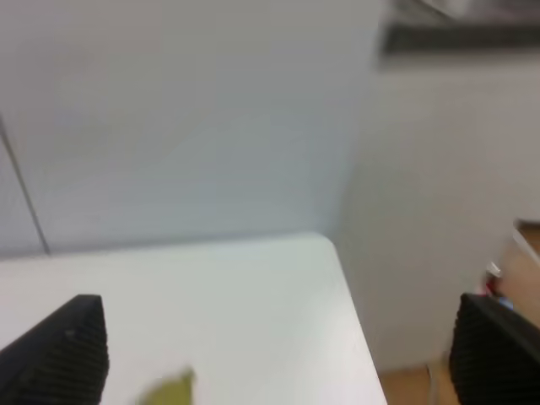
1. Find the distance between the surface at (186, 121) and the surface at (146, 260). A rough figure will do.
Roughly 22 centimeters
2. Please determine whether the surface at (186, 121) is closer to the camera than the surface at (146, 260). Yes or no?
Yes
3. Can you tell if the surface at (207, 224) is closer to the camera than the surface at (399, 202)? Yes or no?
Yes
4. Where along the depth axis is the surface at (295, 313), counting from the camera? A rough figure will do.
Roughly 63 centimeters
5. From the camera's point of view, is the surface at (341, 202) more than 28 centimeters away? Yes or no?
Yes
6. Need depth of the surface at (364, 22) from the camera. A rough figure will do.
Roughly 51 centimeters
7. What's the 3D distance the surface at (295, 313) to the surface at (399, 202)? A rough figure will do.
Roughly 32 centimeters
